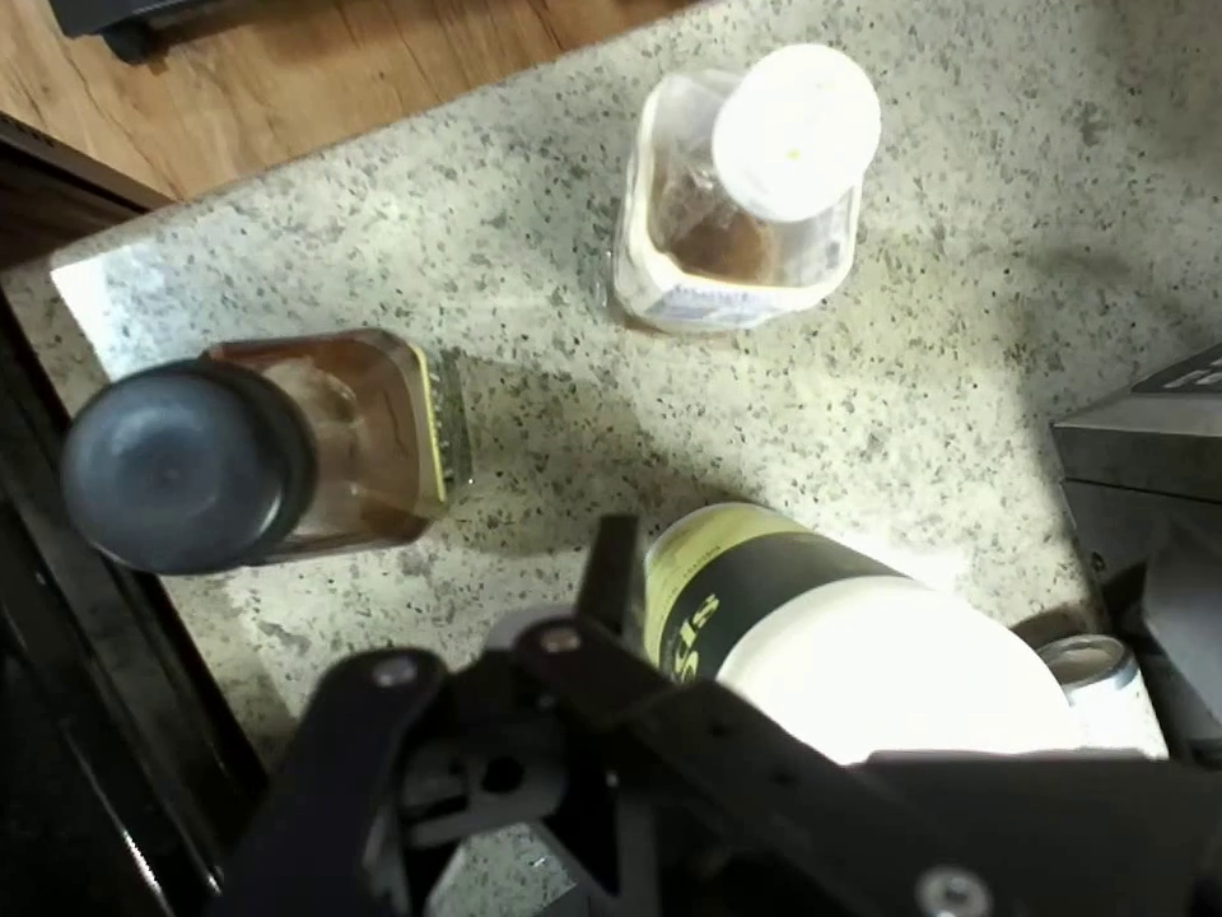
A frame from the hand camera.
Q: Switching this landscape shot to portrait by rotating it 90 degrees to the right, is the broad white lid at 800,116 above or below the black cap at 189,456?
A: below
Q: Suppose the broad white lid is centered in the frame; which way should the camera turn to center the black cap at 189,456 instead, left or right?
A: left
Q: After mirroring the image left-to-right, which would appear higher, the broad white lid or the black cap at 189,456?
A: the broad white lid
